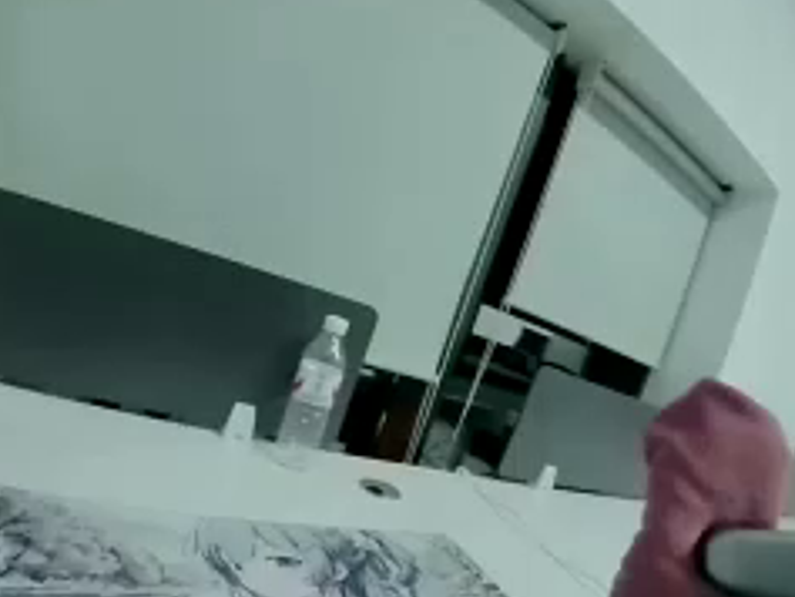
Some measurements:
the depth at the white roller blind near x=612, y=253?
137 centimeters

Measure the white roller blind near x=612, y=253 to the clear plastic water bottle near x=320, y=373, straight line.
100 centimeters

